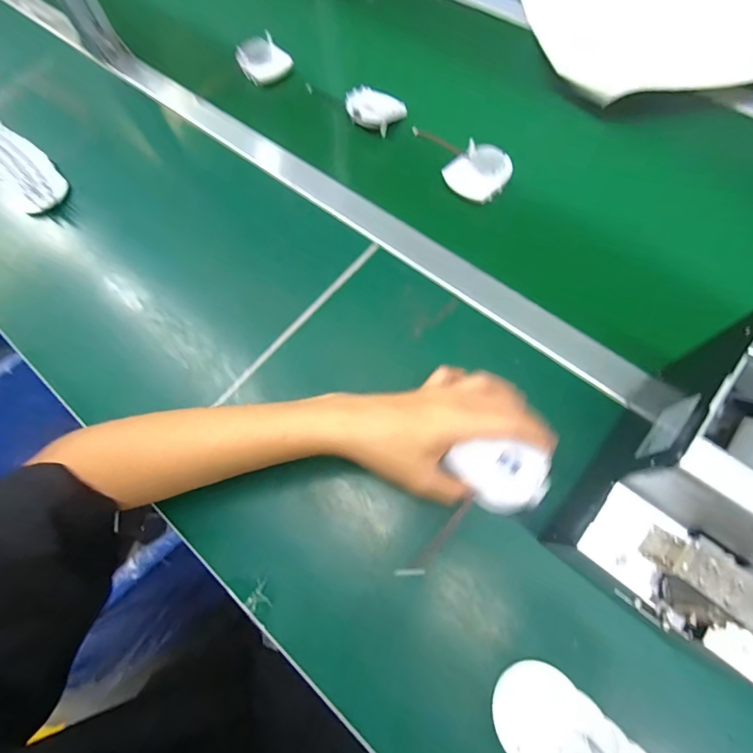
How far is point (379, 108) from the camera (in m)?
0.514
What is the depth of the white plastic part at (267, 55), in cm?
58.0
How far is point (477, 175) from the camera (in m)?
0.469
